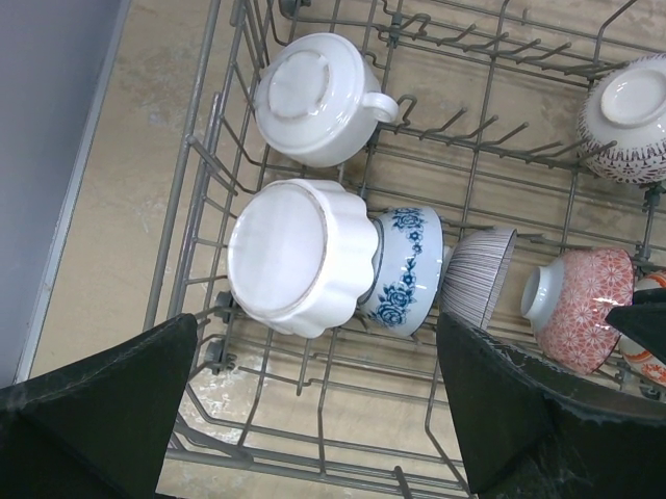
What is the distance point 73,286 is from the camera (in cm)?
42.0

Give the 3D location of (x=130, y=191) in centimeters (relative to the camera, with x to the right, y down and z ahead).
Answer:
(-22.1, -6.5, 42.8)

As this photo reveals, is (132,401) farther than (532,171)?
No

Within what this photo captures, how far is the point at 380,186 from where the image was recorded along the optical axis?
44.4cm

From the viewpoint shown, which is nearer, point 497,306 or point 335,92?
point 335,92

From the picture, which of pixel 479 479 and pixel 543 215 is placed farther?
pixel 543 215

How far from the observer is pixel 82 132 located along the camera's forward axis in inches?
17.20

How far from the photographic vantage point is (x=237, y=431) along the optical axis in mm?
423

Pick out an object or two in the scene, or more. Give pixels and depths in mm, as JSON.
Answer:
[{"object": "white scalloped bowl", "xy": [297, 255], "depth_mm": 313}]

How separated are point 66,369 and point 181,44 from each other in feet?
1.45

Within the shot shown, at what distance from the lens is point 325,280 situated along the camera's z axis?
0.29m

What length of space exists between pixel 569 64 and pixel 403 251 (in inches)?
13.55

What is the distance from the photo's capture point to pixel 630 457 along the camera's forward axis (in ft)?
0.17

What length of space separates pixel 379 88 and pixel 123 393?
0.31 m

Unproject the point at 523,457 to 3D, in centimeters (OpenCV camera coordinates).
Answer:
(3.7, 4.1, 8.1)

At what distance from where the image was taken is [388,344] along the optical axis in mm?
436

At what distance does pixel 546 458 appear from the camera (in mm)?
72

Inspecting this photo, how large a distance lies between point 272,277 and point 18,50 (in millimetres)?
310
